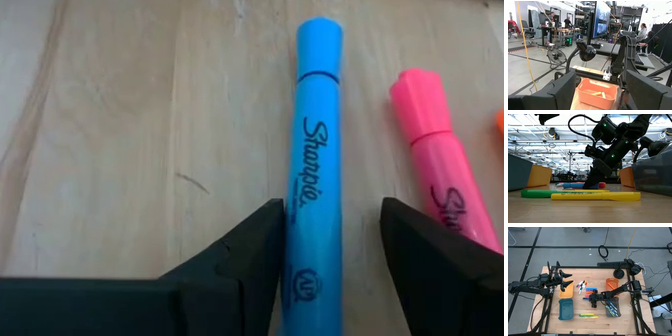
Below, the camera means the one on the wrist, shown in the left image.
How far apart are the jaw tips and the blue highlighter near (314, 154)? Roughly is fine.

My estimate: 0.02 m.

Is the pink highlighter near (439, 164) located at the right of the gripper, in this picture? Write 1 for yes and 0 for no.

1

